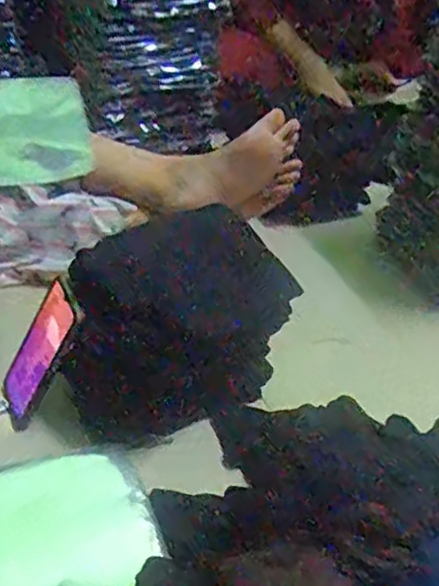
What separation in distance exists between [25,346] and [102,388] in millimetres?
99

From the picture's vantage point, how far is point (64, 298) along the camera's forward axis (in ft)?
2.129

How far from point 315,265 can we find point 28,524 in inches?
26.02

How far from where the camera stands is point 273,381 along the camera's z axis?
1.099 metres

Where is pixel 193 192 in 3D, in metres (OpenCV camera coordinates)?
(-0.040, -0.135, 0.921)

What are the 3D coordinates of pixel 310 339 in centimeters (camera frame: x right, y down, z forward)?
(15.1, 8.4, 109.1)

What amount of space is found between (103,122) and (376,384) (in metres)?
0.614

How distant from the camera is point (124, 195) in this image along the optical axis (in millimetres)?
930

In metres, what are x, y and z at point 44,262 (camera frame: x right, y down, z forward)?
(-0.252, -0.042, 0.904)

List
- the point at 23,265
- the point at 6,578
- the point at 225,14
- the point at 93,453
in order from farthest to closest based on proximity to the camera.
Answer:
1. the point at 225,14
2. the point at 23,265
3. the point at 93,453
4. the point at 6,578

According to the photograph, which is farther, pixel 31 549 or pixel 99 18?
pixel 99 18

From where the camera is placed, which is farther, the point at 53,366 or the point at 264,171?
the point at 264,171

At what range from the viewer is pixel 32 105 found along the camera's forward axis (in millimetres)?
898

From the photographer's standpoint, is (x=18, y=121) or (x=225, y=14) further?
(x=225, y=14)

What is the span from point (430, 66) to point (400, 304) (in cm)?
33.4

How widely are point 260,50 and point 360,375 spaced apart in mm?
543

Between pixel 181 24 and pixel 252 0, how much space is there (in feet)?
0.384

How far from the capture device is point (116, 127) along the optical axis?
1061 mm

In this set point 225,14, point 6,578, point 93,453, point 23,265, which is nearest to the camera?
point 6,578

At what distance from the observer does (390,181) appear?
1.024m

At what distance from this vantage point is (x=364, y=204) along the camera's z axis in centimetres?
105.1

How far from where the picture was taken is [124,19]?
922 millimetres

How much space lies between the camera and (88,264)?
64.4 centimetres
